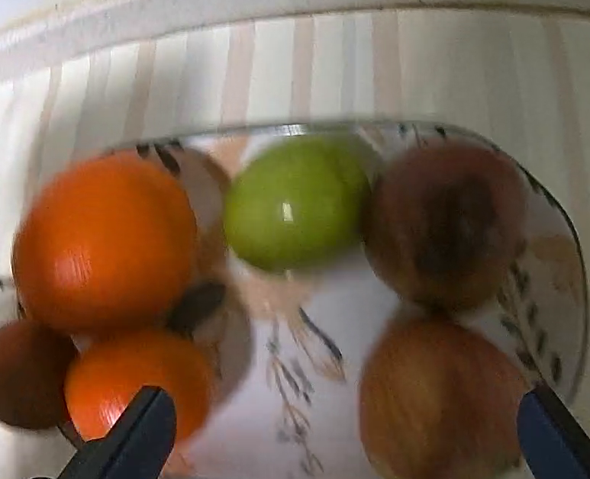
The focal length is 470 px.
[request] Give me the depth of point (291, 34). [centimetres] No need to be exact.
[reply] Approximately 25 centimeters.
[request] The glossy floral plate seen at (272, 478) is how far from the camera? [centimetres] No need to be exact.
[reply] Approximately 18 centimeters.
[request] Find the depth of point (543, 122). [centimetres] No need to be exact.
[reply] Approximately 21 centimeters.
